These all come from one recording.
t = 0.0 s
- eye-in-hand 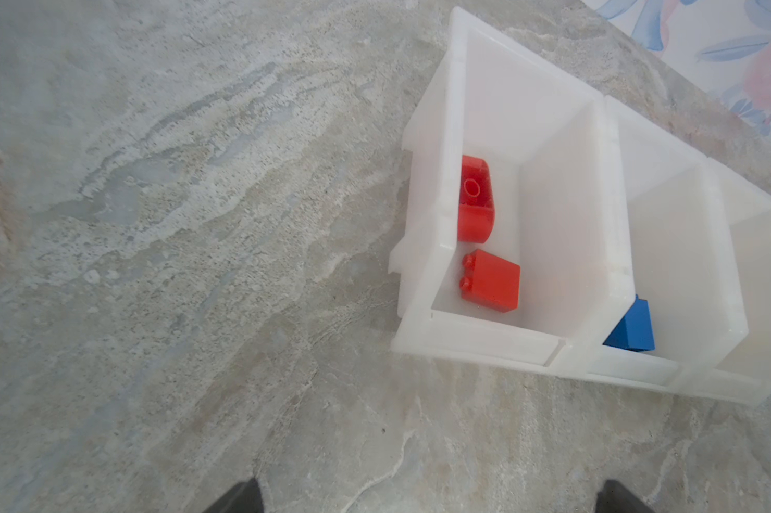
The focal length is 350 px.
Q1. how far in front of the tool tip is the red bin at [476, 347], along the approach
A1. approx. 4.4 inches

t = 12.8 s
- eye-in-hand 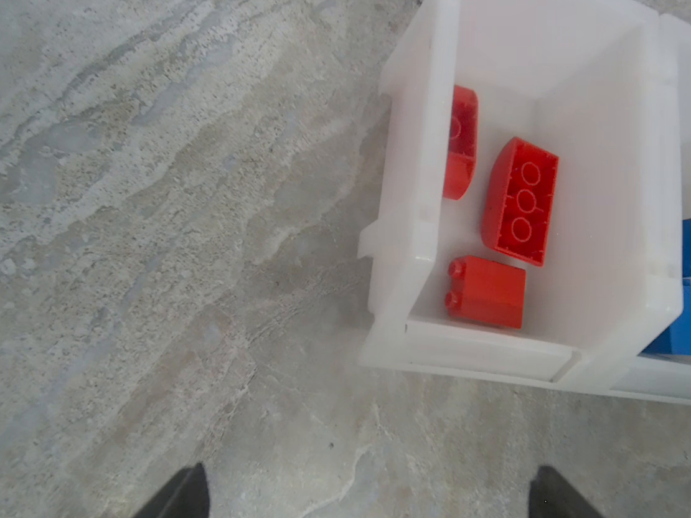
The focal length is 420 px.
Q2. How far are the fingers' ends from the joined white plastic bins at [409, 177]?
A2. approx. 4.3 inches

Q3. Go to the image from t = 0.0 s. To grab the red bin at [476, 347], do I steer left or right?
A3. right

